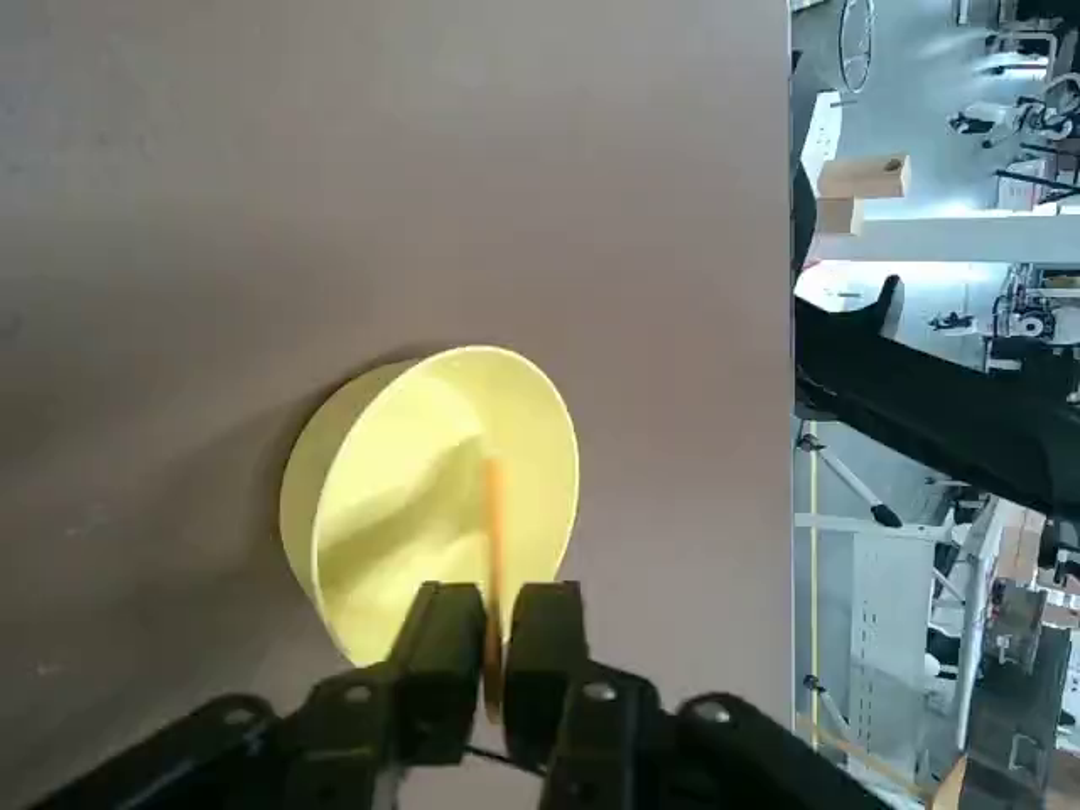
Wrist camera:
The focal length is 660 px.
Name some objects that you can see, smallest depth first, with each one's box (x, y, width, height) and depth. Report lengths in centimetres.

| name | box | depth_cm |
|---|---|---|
| yellow bowl | [280, 346, 299, 321] | 25.2 |
| wooden block | [817, 197, 47, 39] | 178.2 |
| wooden block | [817, 154, 94, 45] | 190.1 |
| cardboard box | [996, 508, 50, 79] | 211.2 |

